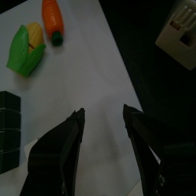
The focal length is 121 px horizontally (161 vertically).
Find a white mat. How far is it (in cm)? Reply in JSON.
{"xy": [77, 76], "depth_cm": 22.3}
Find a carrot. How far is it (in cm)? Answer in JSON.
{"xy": [52, 17], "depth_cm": 21.3}
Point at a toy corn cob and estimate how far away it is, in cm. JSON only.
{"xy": [23, 50], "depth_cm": 19.4}
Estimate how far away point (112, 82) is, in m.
0.219
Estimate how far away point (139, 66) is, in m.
0.224
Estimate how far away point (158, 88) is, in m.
0.214
